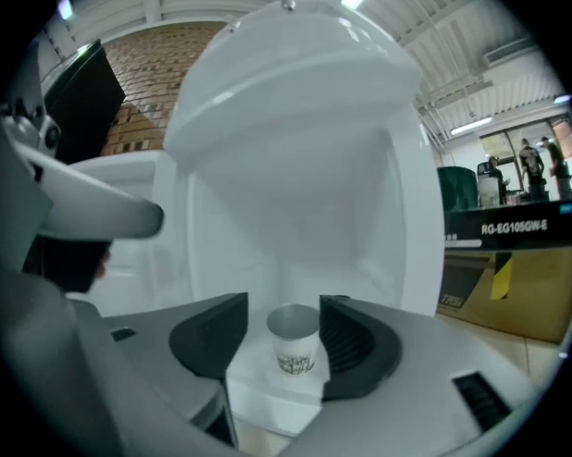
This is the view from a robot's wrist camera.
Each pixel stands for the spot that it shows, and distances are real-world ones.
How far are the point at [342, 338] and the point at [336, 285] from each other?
Approximately 20.5 cm
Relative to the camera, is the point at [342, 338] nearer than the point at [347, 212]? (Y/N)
Y
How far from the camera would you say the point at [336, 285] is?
Approximately 26.0 cm
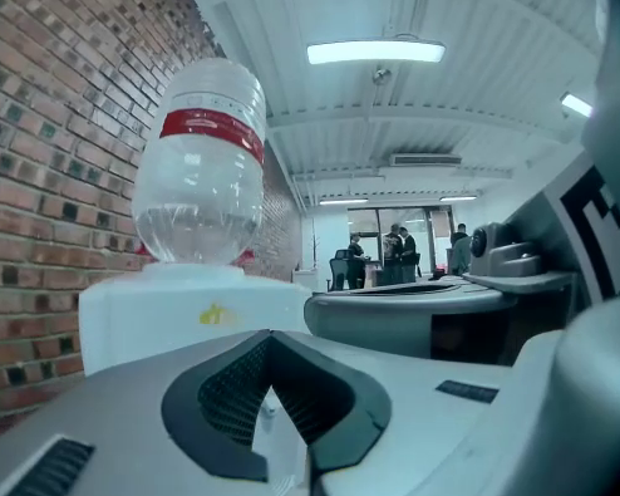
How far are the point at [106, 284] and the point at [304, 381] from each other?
Approximately 18.8 cm
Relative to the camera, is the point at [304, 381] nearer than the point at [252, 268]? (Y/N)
Y
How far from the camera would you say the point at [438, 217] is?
Approximately 497.0 cm
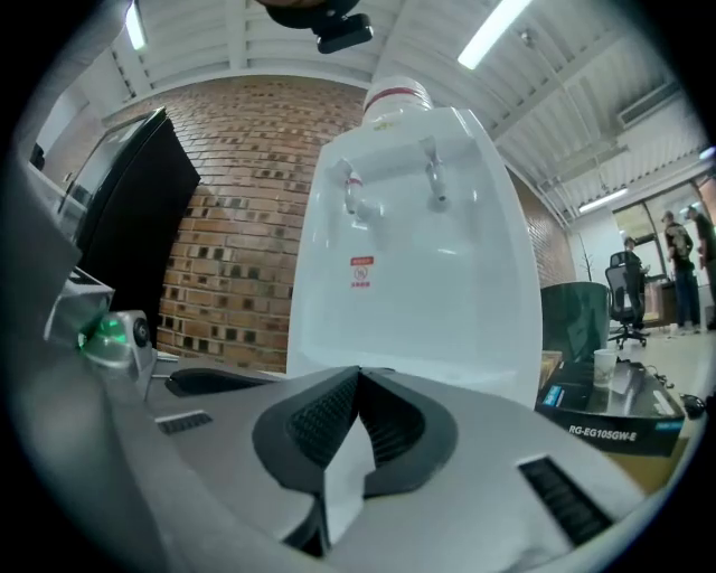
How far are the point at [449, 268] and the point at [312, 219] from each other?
Approximately 20.3 cm
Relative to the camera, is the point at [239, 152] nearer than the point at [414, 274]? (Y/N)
N
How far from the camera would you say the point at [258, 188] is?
Approximately 63.1 cm
